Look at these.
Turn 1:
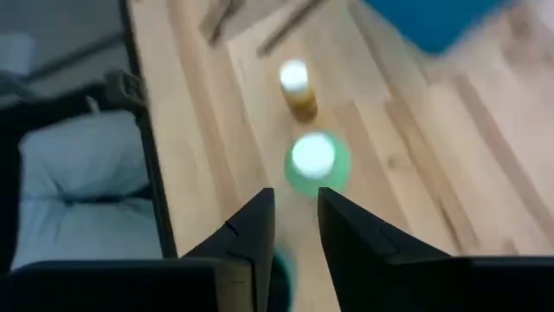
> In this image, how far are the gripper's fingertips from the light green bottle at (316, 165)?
It's 73 mm.
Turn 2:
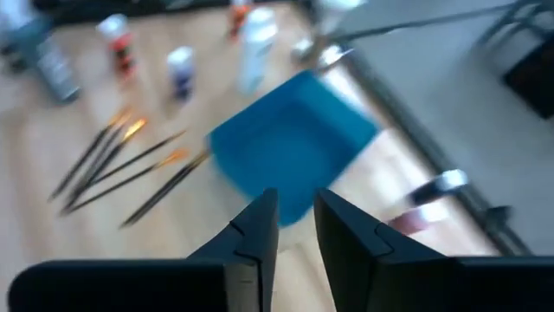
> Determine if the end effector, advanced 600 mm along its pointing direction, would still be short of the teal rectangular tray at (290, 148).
No.
